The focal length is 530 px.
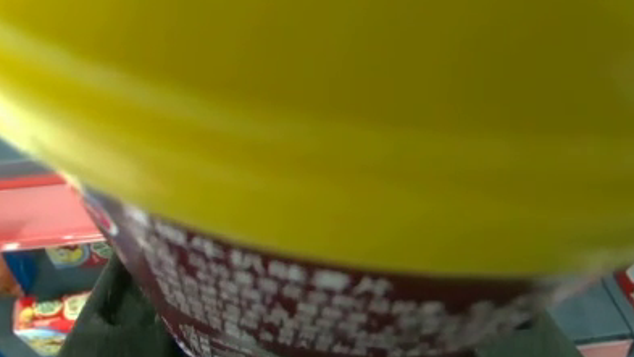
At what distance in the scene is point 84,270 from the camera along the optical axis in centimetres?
53.8

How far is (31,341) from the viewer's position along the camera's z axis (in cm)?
50.2

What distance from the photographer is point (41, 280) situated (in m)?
0.521

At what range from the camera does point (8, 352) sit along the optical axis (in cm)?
51.8

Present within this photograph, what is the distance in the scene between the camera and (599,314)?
0.656m

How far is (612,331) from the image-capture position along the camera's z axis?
64.2cm

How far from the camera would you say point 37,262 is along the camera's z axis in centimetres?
52.5

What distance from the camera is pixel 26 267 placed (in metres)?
0.507
